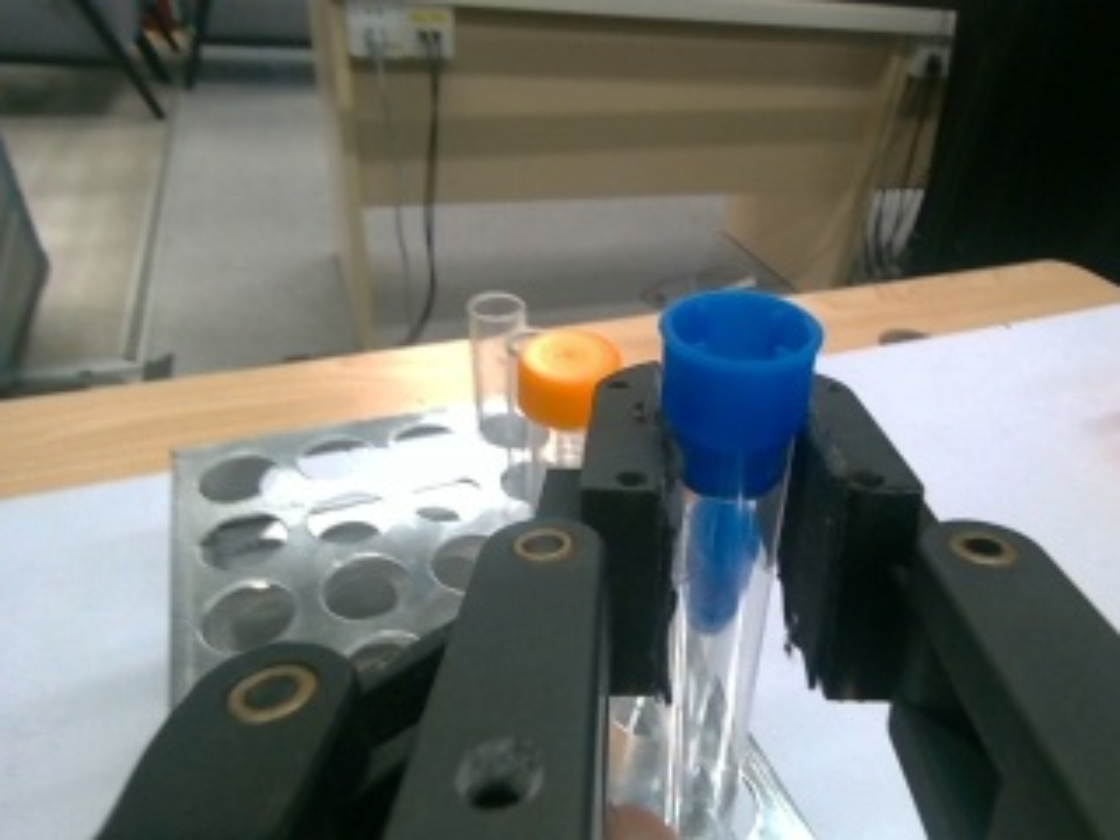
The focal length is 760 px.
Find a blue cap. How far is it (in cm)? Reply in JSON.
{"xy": [747, 372], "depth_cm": 8.6}
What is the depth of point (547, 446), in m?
0.16
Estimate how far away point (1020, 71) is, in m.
1.27
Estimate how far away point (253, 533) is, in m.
0.18
